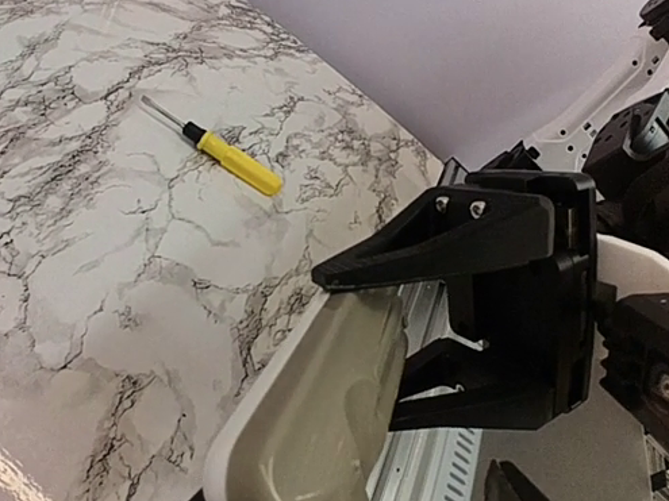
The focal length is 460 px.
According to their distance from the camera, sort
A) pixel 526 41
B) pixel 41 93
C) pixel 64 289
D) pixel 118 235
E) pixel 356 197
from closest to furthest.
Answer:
pixel 64 289 < pixel 118 235 < pixel 41 93 < pixel 356 197 < pixel 526 41

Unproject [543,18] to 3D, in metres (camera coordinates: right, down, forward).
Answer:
(0.305, -0.346, 0.567)

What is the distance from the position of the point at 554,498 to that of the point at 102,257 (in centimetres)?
44.3

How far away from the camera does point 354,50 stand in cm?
69.0

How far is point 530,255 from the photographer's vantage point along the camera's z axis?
0.142m

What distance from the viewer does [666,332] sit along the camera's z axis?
99mm

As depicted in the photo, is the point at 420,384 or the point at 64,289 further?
the point at 64,289

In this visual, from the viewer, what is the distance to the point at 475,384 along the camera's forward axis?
0.180 meters

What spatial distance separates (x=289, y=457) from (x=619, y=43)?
2.366 ft

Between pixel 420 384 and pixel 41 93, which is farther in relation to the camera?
pixel 41 93

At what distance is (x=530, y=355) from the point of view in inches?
6.69

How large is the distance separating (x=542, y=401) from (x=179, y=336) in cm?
20.8

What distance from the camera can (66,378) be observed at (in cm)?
21.0

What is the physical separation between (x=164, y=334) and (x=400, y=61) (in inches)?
22.77

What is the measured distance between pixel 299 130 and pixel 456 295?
0.347 meters

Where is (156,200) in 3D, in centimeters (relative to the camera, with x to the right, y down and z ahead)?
(-13.3, -3.7, 32.1)

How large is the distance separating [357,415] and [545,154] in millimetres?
420

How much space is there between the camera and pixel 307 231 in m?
0.401

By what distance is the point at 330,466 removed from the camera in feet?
0.254

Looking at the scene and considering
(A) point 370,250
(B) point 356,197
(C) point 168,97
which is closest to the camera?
(A) point 370,250

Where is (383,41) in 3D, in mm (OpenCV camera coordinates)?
(74, -331, 668)

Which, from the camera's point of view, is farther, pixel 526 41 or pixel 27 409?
pixel 526 41

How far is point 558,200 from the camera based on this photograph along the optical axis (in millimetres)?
155
